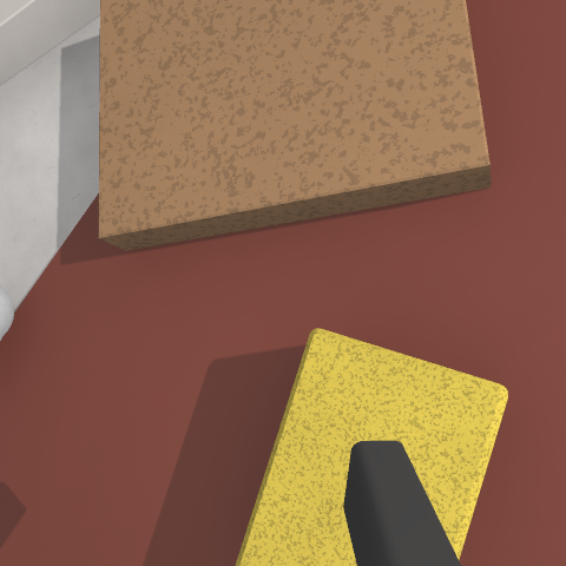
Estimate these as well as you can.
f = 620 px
TCP vertical move in camera frame for the box at (280, 112) - Up.
the sponge at (368, 407) approach-axis distance ahead of gripper - 0.065 meters.
tool tip to the box at (280, 112) along axis - 0.153 meters.
hand lateral shift for the box at (280, 112) - Right by 0.035 meters.
the sponge at (368, 407) horizontal offset from tool tip - Right by 0.057 meters.
tool tip to the spot at pixel (189, 241) - 0.162 meters.
